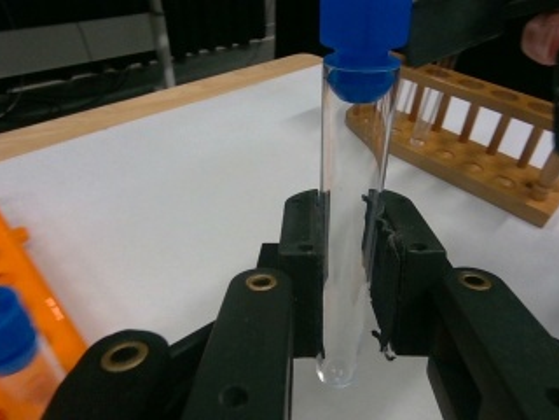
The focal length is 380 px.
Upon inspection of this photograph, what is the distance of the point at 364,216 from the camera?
0.252 ft

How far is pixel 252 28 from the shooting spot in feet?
8.224

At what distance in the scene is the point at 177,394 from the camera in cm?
6.4

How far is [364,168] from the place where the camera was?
2.74 inches

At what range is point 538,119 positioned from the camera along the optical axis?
0.895 ft

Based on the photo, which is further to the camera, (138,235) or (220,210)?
(220,210)

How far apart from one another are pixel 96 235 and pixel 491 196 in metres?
0.322

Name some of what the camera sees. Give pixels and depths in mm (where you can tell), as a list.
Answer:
- blue cap (364, 41): 56 mm
- clear test tube (346, 228)

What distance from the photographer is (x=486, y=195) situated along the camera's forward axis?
0.321 m

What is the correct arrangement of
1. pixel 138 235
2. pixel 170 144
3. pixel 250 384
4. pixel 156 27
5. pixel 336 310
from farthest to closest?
pixel 156 27 → pixel 170 144 → pixel 138 235 → pixel 336 310 → pixel 250 384

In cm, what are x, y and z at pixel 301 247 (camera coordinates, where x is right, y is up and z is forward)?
(0.5, -0.8, 7.9)

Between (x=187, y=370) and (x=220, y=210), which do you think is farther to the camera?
(x=220, y=210)

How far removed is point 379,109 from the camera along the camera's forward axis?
0.202ft

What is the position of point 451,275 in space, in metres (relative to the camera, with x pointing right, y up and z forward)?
(0.033, -0.013, 0.071)

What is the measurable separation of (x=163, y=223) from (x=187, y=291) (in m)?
0.072

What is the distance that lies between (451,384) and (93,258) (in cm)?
25.4

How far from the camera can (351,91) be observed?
0.197 feet

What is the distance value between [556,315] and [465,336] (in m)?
0.238
